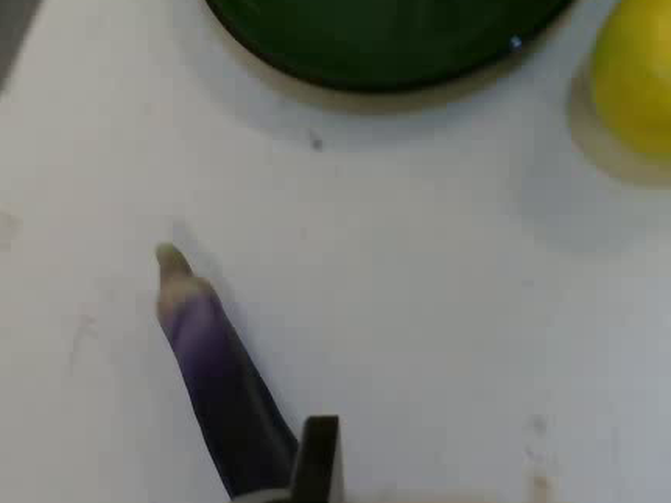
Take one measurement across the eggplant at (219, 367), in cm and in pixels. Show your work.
Physical size ~ 3.0 cm
Edges: (186, 382), (248, 356)
Size in the image = sqrt((248 - 186)**2 + (382 - 356)**2) = 67 px
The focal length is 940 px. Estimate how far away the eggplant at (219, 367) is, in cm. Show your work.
Distance from the camera = focal length * physical size / size in the image = 940 * 3.0 / 67 = 42.1 cm
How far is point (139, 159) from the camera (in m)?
0.51
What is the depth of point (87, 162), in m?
0.51
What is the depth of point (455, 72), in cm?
44.1
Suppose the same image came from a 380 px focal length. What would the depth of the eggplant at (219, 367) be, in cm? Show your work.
Distance from the camera = focal length * physical size / size in the image = 380 * 3.0 / 67 = 17.0 cm
